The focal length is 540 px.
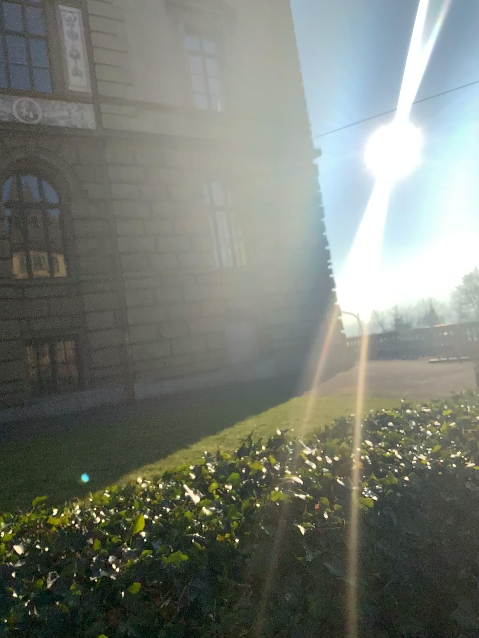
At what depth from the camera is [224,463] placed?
1.82 metres

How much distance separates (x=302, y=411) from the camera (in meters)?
2.54

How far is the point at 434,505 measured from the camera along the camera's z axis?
62.8 inches

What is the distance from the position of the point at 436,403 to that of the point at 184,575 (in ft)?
4.91

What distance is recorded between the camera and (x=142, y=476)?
70.2 inches

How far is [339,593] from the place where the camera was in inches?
51.5

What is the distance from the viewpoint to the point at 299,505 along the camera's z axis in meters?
1.51

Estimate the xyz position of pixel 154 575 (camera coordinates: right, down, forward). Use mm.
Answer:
(-192, 604, 1227)

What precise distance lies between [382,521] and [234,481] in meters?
0.44

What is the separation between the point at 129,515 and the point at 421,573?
0.80m

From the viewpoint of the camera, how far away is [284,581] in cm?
130

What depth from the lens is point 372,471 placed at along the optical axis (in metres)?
1.71

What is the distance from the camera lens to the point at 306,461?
1818 millimetres

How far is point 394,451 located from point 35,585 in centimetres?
120

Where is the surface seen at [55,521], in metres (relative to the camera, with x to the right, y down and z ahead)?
(-0.50, 0.56, 1.45)

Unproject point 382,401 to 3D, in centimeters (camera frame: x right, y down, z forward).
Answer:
(67, 42, 250)
